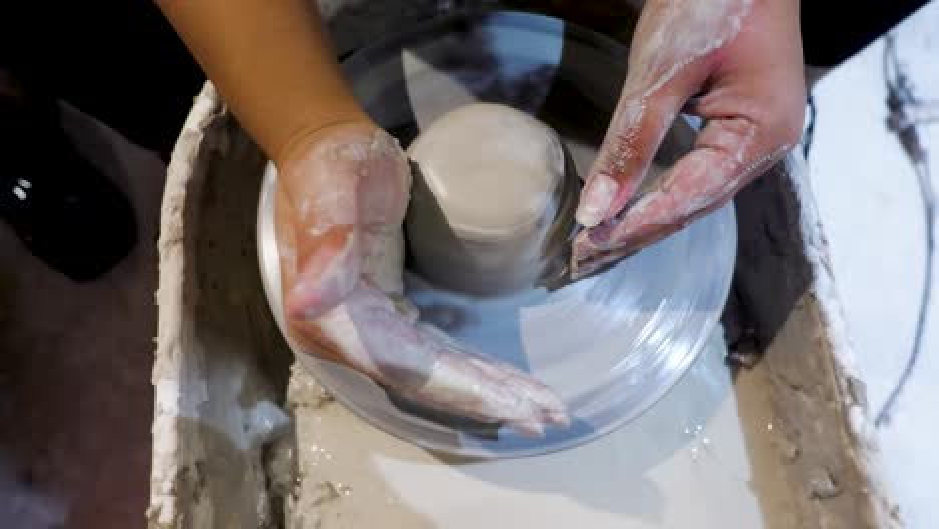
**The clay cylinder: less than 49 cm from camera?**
No.

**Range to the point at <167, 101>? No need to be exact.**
About 120 cm.

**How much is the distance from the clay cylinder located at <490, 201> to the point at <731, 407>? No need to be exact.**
About 31 cm.

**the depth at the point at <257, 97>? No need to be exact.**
About 86 cm.

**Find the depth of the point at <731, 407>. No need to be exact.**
About 106 cm.

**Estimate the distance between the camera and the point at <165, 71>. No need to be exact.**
About 116 cm.

